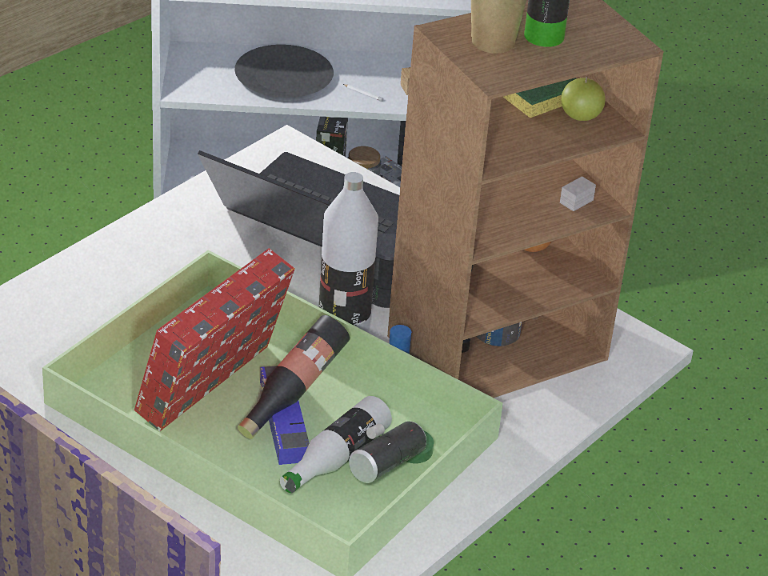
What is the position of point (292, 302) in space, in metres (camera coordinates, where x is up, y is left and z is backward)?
(-0.025, 0.152, -3.220)

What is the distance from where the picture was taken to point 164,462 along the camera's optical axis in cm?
295.5

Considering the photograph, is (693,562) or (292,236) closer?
(292,236)

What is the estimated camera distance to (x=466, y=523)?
2.932m

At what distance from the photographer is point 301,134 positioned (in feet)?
12.208

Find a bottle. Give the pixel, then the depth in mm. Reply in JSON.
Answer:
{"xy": [349, 254], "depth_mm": 3121}

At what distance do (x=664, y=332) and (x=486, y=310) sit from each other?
5.981ft

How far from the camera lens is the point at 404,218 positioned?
3090 mm

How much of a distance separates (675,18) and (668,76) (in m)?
0.351

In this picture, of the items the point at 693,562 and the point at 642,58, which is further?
the point at 693,562

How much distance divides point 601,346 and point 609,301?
3.85 inches

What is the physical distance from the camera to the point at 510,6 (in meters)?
2.787

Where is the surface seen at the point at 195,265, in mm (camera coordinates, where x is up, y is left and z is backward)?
(38, 317, -3272)

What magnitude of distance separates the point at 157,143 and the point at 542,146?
5.778ft

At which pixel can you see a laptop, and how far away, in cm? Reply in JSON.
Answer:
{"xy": [290, 201], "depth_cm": 332.7}

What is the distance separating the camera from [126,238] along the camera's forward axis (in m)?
3.430

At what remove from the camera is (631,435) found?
4.523 metres

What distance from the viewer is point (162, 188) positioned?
4629 millimetres

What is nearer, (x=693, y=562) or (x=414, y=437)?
(x=414, y=437)
